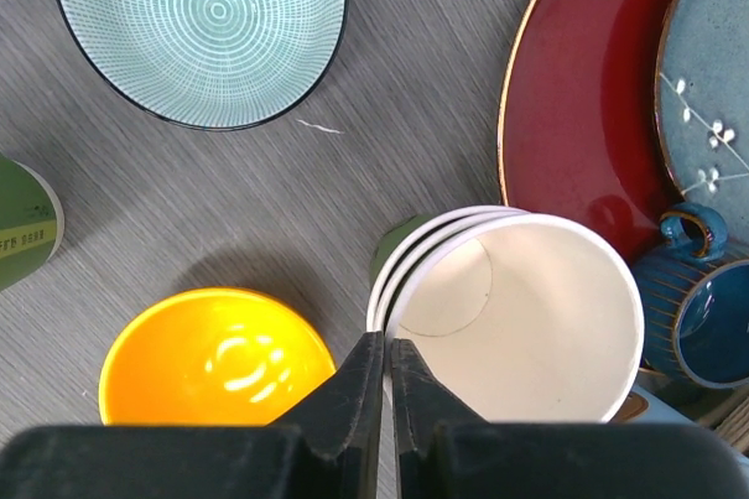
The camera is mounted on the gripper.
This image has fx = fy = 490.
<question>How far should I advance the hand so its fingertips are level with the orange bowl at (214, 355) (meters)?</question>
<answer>0.06 m</answer>
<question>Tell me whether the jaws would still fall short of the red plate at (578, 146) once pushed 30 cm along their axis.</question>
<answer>no</answer>
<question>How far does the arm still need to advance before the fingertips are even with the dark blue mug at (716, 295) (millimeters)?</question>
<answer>112 mm</answer>
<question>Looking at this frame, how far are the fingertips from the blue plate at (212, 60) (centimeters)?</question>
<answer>18 cm</answer>
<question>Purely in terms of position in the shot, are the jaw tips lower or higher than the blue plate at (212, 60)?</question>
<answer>lower</answer>
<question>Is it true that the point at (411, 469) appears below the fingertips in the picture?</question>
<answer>yes</answer>
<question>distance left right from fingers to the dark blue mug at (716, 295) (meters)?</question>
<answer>right by 0.21 m</answer>
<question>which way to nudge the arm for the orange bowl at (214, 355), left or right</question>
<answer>left</answer>
